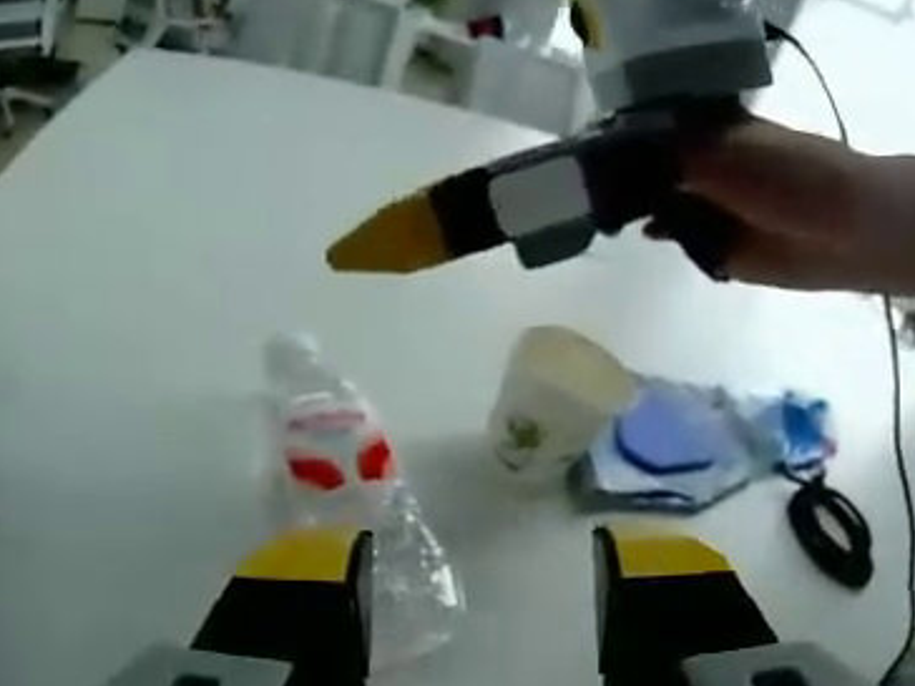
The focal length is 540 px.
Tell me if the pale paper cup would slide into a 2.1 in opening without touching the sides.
No.
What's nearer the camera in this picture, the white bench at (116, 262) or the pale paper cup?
The pale paper cup.
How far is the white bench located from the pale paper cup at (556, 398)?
12.5 in.
